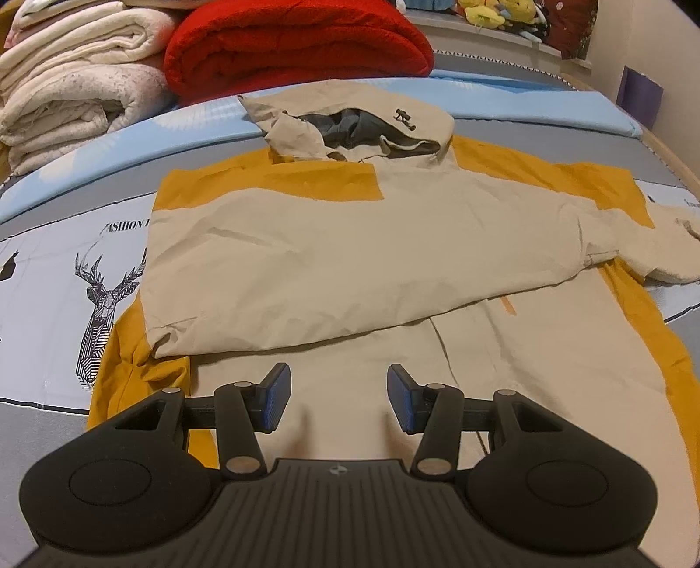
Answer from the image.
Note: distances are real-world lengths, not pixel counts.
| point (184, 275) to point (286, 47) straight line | 19.9 inches. |
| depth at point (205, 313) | 9.7 inches. |
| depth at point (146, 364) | 8.8 inches. |
